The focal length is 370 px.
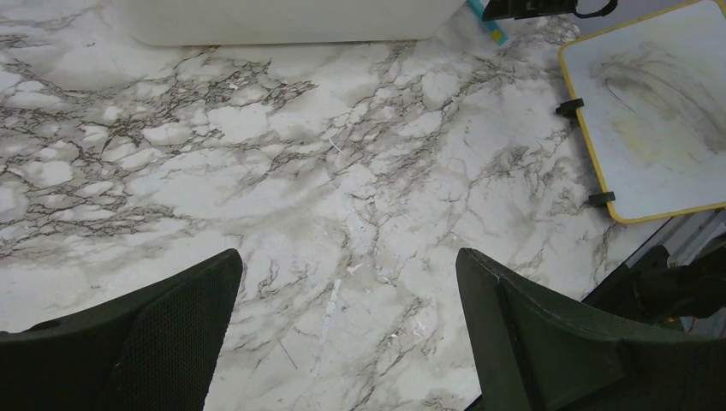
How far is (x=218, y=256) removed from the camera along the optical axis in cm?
13.3

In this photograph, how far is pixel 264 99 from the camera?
15.31 inches

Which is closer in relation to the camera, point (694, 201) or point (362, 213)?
point (362, 213)

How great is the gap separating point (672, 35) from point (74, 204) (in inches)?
29.66

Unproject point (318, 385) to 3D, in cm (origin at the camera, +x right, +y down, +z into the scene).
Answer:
(-4.2, 15.3, 32.3)

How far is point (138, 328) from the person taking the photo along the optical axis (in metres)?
0.080

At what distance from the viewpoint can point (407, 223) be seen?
0.408 meters

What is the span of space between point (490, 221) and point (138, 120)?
0.389 meters

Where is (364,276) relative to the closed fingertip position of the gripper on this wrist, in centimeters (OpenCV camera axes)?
(0.5, 4.8, 22.1)

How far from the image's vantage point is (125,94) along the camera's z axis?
336 millimetres

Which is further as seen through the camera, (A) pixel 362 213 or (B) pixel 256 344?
(A) pixel 362 213

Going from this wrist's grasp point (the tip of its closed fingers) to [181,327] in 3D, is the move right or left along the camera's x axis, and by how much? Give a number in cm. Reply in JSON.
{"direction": "left", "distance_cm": 4.3}

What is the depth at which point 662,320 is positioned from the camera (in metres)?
0.493

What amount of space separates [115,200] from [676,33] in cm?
73.0

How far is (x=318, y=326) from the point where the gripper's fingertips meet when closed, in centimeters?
21.2

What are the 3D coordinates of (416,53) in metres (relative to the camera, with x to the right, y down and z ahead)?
(0.067, -0.210, 0.496)

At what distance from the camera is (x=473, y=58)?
0.537 metres

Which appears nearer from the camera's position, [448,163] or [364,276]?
[364,276]

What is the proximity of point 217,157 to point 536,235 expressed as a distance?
15.33 inches

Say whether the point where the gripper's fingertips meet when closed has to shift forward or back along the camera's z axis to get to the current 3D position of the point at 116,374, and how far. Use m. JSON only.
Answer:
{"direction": "back", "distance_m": 0.076}

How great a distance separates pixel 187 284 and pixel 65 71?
34.0cm

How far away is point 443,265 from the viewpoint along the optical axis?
40.8cm

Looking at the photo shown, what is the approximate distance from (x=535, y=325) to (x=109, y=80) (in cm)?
39.9

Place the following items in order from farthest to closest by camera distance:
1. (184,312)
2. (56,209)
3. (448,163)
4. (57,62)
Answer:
(448,163) > (57,62) > (56,209) > (184,312)

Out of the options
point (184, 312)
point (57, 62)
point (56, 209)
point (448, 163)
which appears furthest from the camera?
point (448, 163)

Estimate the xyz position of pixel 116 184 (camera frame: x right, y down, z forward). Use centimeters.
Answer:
(-21.2, -2.2, 31.1)

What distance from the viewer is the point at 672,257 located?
56.8cm
